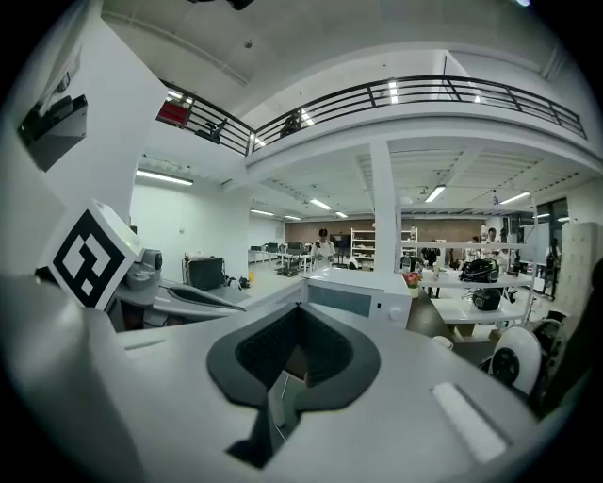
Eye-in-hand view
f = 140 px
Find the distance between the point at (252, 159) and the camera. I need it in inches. about 91.5 inches
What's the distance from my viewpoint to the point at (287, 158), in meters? about 1.981 meters
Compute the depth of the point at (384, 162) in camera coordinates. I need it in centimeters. about 128.9 centimeters
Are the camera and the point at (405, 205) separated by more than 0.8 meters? yes
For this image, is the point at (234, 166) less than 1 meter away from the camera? no
